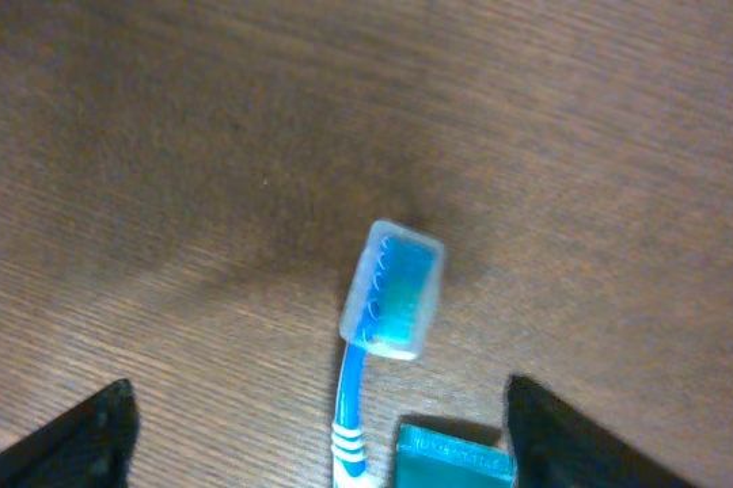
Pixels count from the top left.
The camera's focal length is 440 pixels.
Report the distance the toothbrush at pixel (x=390, y=307) lies ahead of the fingertips along the gripper's heading. -> 3.4 centimeters
teleop check: sideways distance from claw to the toothbrush at pixel (x=390, y=307)? -> Right 2.3 centimeters
